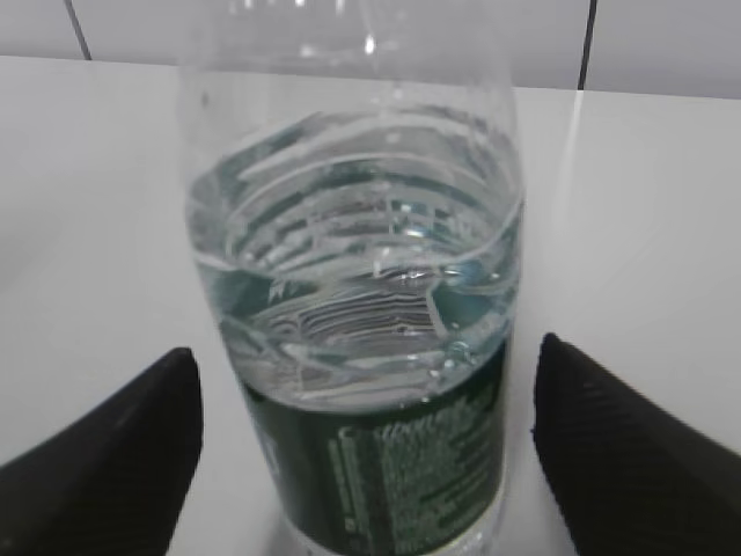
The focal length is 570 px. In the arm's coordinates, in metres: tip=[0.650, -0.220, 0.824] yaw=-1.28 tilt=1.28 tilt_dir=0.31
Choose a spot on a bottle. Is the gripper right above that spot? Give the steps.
Bottle: pixel (307, 176)
Where the gripper would land: (379, 511)
Gap right in the image ≈ -0.032 m
Gap up in the image ≈ 0.183 m
Image right, in the arm's axes = (cos(yaw), sin(yaw)) = (cos(-1.28), sin(-1.28)) = (0.287, -0.958)
Image up, in the arm's axes = (-sin(yaw), cos(yaw)) = (0.958, 0.287)
Move = gap right * image right + gap up * image up = -0.032 * (0.287, -0.958) + 0.183 * (0.958, 0.287) = (0.166, 0.083) m
Target = tip + move = (0.650, -0.220) + (0.166, 0.083) = (0.816, -0.137) m
Distance to move = sqrt(0.166^2 + 0.083^2) = 0.186 m
Lined up (within 0.02 m)? 0.186 >= 0.02, so no
